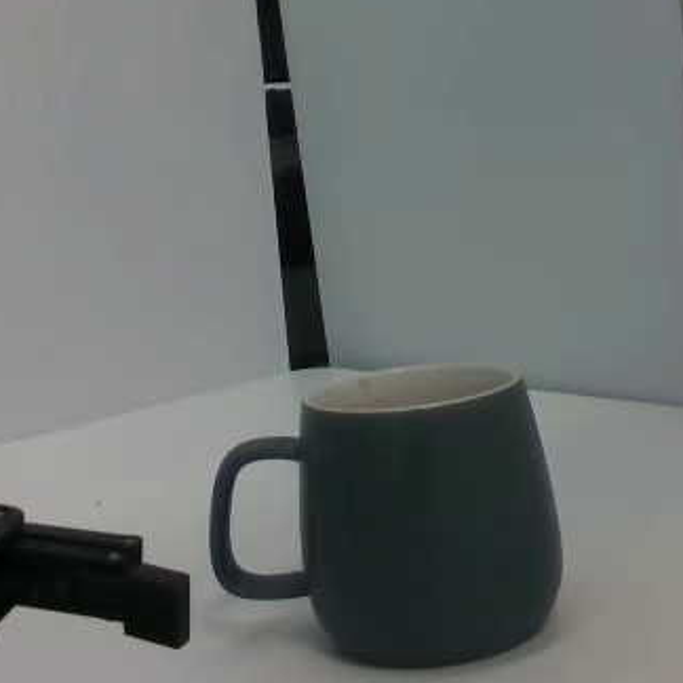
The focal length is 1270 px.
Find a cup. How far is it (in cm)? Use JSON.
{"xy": [431, 525], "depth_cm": 42.2}
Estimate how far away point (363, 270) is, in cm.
97.5
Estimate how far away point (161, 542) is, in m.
0.59
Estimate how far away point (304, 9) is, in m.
0.99
